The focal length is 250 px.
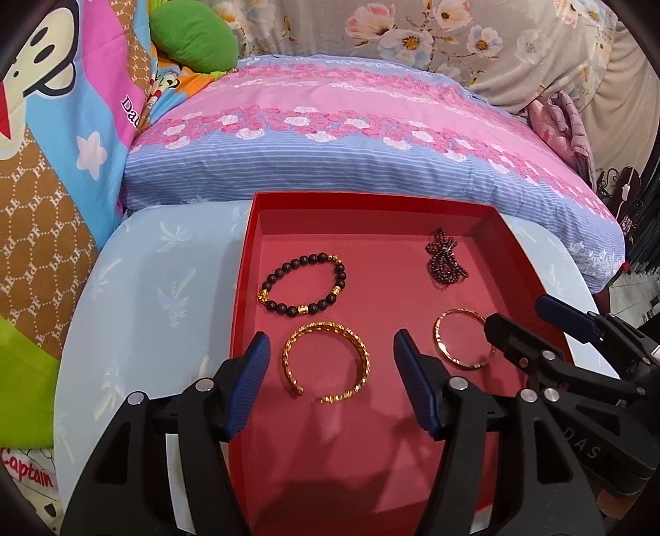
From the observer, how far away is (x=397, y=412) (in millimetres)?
147

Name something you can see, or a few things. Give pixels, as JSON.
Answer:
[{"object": "thin gold bangle", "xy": [463, 344]}]

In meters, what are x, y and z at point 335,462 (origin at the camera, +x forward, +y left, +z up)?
(0.124, -0.003, -0.121)

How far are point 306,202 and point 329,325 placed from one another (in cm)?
10.2

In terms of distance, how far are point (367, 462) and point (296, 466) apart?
0.04 m

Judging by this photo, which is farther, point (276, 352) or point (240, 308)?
point (276, 352)

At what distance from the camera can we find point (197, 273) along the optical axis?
0.20 m

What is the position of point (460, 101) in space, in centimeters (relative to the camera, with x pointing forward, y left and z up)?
(63.0, -43.6, 55.6)

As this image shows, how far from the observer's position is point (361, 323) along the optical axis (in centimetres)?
18.6

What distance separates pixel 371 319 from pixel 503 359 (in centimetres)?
12.6

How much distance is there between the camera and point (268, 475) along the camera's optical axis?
0.11 m

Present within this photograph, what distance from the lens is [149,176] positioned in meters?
0.26

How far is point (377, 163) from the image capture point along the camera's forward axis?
11.28 inches

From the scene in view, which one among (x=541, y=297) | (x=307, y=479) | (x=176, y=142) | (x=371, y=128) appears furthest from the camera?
(x=371, y=128)

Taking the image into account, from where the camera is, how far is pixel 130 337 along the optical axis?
15.5cm

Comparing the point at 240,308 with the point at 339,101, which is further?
the point at 339,101

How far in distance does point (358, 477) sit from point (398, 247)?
19.8 centimetres

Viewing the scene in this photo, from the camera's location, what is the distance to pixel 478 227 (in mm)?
246
